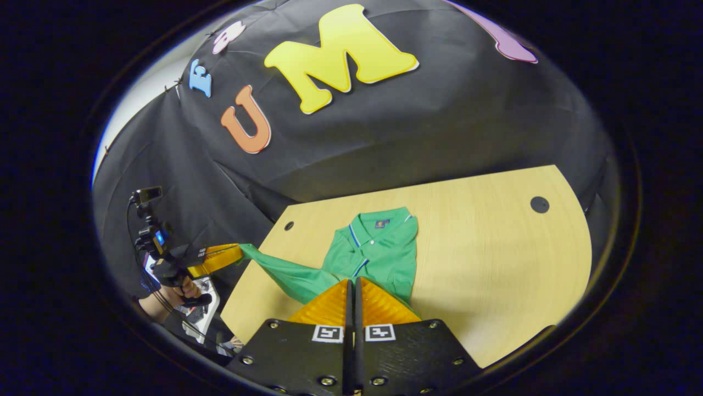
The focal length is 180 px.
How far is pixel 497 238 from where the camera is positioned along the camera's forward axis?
25.6cm

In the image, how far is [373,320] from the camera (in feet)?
0.25

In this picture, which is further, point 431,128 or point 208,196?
point 208,196

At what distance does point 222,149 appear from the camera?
0.68 m

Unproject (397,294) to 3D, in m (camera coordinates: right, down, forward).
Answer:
(0.084, 0.193, 0.279)

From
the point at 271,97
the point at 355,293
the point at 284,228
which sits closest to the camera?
the point at 355,293

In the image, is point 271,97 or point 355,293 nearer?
point 355,293

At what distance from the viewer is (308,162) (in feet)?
1.94

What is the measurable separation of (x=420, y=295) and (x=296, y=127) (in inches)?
23.54

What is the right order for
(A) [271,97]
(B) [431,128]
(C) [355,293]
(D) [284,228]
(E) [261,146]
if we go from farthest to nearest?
1. (D) [284,228]
2. (E) [261,146]
3. (A) [271,97]
4. (B) [431,128]
5. (C) [355,293]

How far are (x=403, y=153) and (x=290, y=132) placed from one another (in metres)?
0.37

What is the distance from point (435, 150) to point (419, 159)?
0.183 feet

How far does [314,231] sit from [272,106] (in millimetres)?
503

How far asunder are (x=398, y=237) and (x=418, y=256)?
0.235 feet

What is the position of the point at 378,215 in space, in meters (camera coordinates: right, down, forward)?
(0.071, 0.039, 0.485)

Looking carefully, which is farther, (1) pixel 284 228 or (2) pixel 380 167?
(1) pixel 284 228

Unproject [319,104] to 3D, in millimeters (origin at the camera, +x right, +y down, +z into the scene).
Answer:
(-90, -308, 407)

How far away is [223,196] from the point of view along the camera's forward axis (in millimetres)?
751

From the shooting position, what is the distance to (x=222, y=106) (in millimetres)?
482

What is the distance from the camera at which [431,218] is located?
39.3 centimetres

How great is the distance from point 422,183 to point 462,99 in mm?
308

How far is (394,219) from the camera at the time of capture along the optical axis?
45.0 centimetres

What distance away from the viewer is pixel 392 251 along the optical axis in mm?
363
